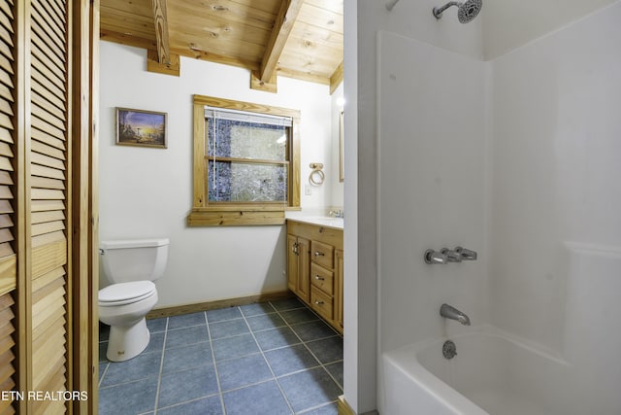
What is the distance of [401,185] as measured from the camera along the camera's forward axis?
1.13m

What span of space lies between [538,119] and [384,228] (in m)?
0.92

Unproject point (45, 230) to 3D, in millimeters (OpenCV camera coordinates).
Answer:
(-722, 63, 722)

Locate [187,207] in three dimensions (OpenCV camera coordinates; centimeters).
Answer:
(-112, 0, 243)

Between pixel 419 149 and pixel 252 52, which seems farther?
pixel 252 52

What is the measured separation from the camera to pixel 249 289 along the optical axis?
264 centimetres

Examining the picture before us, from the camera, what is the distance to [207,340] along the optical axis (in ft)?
6.37

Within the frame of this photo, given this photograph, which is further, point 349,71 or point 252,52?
point 252,52

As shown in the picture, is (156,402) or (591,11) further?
(156,402)

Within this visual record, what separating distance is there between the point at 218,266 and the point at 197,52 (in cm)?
199

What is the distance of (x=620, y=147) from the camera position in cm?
100

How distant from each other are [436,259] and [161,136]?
2.35 meters

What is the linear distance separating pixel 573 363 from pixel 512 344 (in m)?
0.22

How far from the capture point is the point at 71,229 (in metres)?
0.85

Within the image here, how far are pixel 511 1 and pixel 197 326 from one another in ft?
9.40

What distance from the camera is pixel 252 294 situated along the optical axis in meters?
2.65

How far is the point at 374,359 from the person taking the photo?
1.09 metres

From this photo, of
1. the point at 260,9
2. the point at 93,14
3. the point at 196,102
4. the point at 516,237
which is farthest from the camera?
the point at 196,102

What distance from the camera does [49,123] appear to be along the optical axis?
734 mm

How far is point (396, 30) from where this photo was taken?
112 cm

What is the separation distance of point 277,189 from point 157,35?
1.57 meters

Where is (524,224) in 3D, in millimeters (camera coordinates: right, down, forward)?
(1037, 80, 1285)

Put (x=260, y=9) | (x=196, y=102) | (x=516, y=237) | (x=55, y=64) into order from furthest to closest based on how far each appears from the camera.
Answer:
1. (x=196, y=102)
2. (x=260, y=9)
3. (x=516, y=237)
4. (x=55, y=64)
